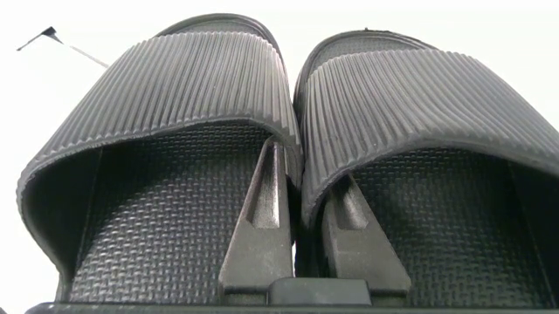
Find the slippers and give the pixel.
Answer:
(193, 96)

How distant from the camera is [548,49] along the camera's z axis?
0.316 m

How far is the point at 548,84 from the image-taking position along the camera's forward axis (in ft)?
0.966

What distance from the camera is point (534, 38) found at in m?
0.326

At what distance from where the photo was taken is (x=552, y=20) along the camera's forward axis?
0.335 m

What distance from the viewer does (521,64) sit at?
1.034 ft

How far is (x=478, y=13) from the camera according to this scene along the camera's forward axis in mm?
360

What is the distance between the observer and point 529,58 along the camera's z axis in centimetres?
31.6

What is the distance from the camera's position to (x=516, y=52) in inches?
12.74
